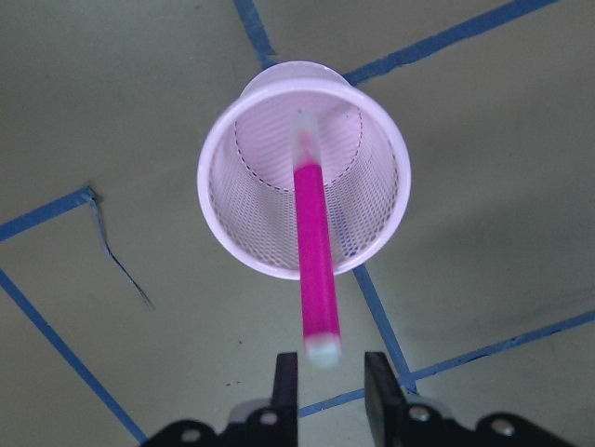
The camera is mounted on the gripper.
Give the vertical distance between the gripper's pointing direction and the pink pen located at (317, 279) in the hand-mounted camera view. up by 3.3 cm
Need depth of the pink pen located at (317, 279) from the camera. about 17.6 cm
